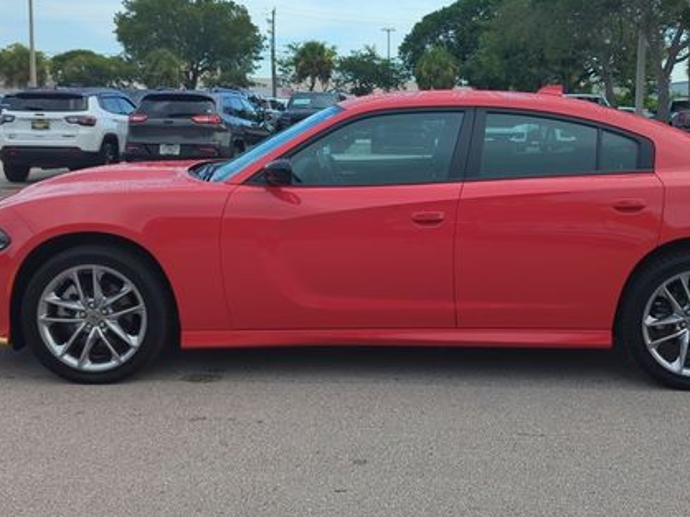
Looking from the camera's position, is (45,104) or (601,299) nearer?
(601,299)

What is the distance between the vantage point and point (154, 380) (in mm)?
4352

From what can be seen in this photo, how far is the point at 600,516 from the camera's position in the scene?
294cm

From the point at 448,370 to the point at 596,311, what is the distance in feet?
2.88

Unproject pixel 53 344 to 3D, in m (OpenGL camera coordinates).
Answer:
(-1.51, -0.44, -4.31)

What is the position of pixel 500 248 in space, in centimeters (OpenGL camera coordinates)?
(80, 5, -403)

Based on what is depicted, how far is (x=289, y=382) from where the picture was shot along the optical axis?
430cm

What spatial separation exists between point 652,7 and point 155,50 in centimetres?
4465

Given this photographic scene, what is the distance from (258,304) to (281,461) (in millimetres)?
998

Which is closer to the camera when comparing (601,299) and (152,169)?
(601,299)

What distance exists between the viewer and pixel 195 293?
4205 millimetres

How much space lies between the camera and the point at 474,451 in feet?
11.4

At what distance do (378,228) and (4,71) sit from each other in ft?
231

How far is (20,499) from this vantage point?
3159 mm

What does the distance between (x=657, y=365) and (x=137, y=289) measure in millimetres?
2716

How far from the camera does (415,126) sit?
14.1ft

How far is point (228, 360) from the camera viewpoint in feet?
15.2

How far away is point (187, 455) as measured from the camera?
3506 mm

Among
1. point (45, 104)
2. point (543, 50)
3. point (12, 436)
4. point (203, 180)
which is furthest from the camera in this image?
point (543, 50)

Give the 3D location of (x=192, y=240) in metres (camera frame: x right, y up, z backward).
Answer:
(-0.78, 0.10, -4.16)

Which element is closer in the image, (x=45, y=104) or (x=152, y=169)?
(x=152, y=169)

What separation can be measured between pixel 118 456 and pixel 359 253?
4.80ft

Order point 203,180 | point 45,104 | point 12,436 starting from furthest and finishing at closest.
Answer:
point 45,104, point 203,180, point 12,436
